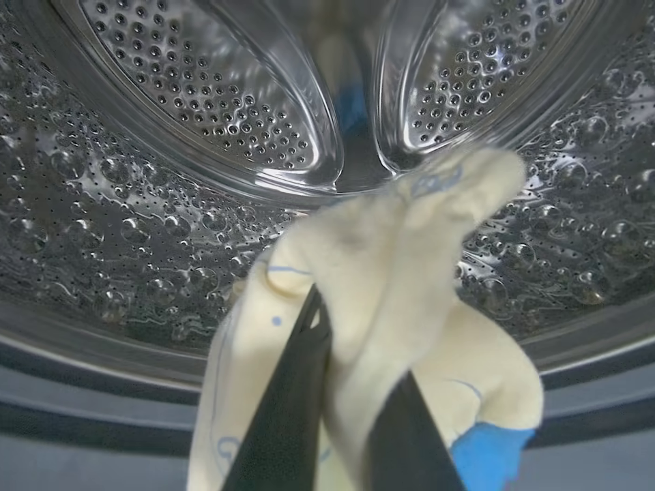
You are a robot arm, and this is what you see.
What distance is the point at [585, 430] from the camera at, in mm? About 145 mm.
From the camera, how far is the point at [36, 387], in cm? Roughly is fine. About 13 cm.
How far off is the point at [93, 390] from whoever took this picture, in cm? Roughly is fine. About 14 cm.
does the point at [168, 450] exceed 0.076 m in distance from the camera Yes.
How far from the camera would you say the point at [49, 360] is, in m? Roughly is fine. About 0.13 m.
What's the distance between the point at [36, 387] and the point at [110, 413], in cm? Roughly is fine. About 3 cm.
